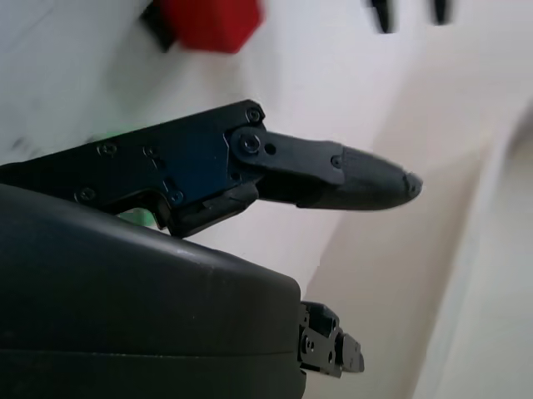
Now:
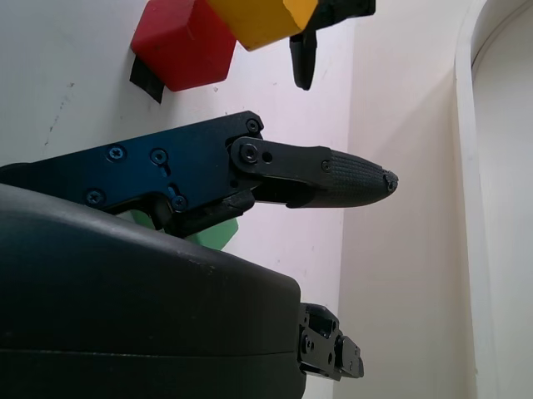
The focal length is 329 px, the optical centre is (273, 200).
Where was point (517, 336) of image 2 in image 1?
out of view
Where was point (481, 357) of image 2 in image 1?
out of view
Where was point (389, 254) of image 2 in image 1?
[360, 298]
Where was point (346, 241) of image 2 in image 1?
[324, 268]
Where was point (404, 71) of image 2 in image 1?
[444, 126]
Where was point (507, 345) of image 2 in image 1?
out of view
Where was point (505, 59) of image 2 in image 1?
out of view
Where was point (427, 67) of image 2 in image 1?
[468, 132]
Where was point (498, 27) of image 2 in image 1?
out of view
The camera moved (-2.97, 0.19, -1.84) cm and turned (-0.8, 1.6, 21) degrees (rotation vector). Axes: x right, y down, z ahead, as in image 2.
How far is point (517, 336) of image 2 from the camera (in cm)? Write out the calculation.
Match in image 1: out of view, so can't triangulate
Depth by eye ~ 65.0 cm
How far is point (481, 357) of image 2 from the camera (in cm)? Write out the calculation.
Match in image 1: out of view, so can't triangulate
Depth by eye ~ 56.7 cm
